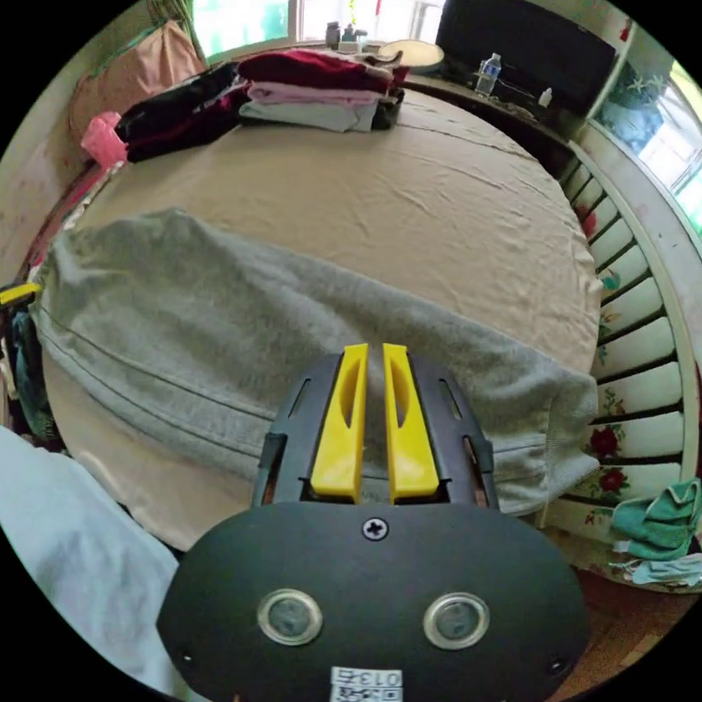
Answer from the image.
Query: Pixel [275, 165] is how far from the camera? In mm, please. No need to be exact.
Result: About 364mm.
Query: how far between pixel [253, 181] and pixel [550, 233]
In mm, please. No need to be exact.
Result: About 603mm.
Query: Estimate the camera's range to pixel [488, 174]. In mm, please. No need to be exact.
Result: About 389mm.
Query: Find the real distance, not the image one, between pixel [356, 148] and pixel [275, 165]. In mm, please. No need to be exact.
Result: About 173mm.
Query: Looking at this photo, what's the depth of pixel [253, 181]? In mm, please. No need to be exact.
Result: About 347mm.
